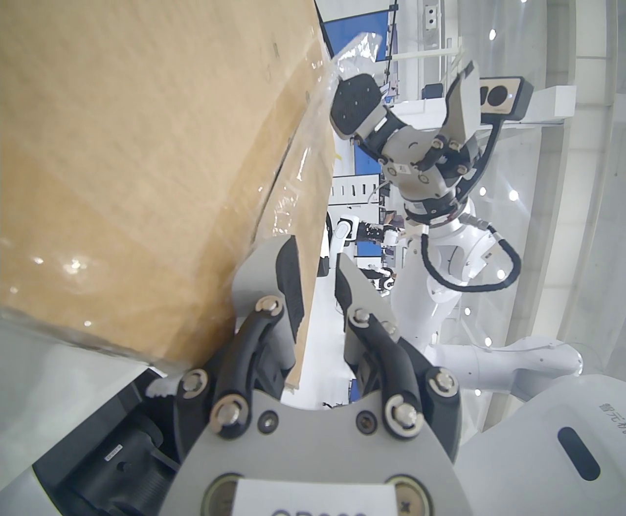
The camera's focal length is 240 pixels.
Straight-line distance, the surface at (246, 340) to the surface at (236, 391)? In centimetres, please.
1.6 cm
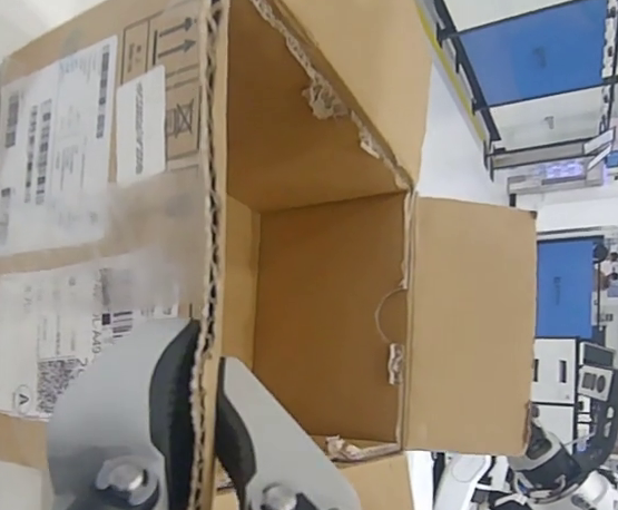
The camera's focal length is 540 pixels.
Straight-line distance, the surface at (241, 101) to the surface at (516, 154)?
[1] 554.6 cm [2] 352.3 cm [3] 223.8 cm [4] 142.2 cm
[1] 554.6 cm
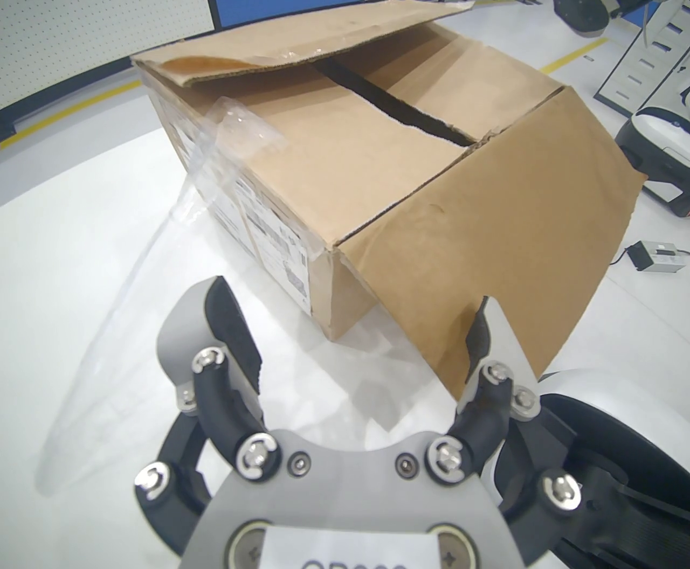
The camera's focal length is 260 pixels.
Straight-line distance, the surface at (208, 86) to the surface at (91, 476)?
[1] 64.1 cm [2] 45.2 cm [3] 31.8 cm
[3] 31.8 cm
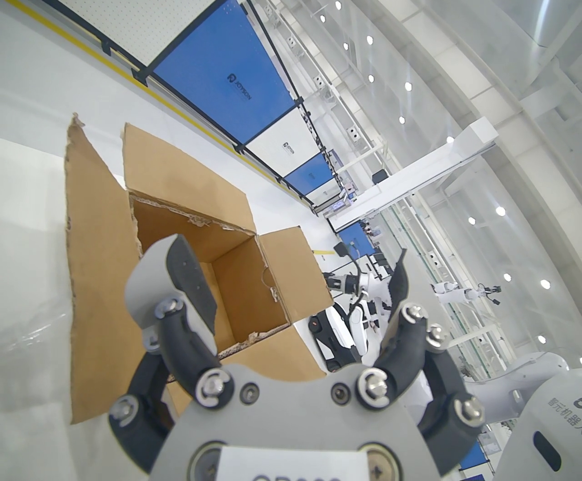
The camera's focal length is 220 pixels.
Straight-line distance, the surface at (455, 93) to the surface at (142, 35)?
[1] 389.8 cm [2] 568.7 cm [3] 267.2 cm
[2] 568.7 cm
